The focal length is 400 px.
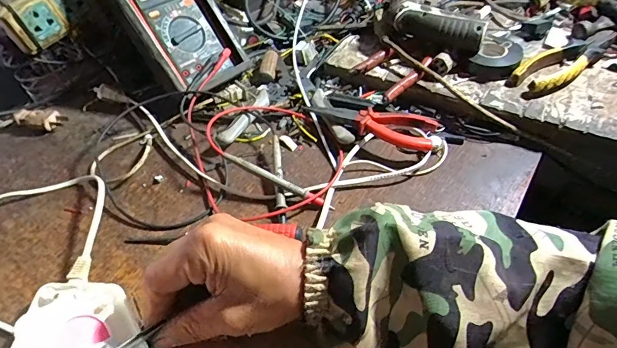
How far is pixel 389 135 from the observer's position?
0.443 metres

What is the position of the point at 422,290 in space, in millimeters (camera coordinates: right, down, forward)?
(76, 77, 262)

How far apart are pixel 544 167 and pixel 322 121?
0.263 meters

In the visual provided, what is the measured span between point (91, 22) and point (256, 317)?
0.475 meters

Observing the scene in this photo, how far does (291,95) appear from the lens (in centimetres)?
53.7

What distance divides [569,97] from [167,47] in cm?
48.5

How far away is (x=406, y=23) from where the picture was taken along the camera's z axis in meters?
0.516

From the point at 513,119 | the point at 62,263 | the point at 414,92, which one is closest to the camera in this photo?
the point at 62,263

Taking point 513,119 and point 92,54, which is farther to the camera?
point 92,54

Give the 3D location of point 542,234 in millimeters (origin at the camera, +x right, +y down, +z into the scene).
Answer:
(176, 46, 294)

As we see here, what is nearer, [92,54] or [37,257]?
[37,257]

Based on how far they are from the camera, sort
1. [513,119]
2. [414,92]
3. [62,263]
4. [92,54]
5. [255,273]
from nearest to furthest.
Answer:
[255,273] → [62,263] → [513,119] → [414,92] → [92,54]

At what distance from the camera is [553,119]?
1.420 ft

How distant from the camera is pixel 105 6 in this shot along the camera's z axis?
0.534 meters

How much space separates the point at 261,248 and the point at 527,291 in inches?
7.21

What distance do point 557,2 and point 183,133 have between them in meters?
0.560

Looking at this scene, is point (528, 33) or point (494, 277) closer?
point (494, 277)

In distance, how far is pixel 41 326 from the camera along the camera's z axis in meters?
0.254

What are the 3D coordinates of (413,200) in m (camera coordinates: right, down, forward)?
(0.111, 0.028, 0.418)

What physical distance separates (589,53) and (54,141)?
0.664m

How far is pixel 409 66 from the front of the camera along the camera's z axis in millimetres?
516

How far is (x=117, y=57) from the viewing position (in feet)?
1.886

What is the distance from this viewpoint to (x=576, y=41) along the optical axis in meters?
0.506
